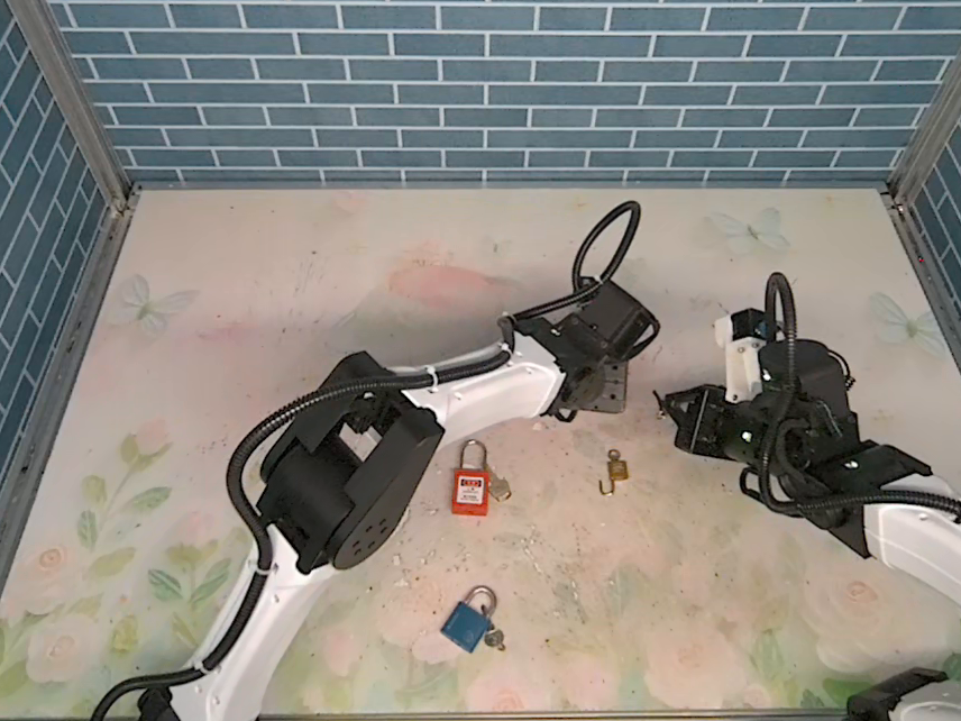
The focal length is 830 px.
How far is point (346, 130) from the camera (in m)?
1.193
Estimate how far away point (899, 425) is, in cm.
99.3
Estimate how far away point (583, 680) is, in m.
0.809
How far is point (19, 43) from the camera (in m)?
1.028
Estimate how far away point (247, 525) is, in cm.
56.5
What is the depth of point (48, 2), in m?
1.031
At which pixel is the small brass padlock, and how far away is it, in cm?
(618, 468), 94.2 cm
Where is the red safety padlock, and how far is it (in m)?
(472, 485), 0.917 m
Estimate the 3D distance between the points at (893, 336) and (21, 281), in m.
1.106
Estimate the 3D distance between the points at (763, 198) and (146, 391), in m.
0.900
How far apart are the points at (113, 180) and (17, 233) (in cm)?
23.7
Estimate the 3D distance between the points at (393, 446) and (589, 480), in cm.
44.3
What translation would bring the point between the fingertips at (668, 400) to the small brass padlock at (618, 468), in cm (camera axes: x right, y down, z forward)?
-4.4, 8.8, 6.0
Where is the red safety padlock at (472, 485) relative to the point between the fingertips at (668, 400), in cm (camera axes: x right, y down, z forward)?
-21.0, 10.1, 3.5
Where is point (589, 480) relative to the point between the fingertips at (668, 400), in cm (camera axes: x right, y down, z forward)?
-7.6, 10.1, 5.9
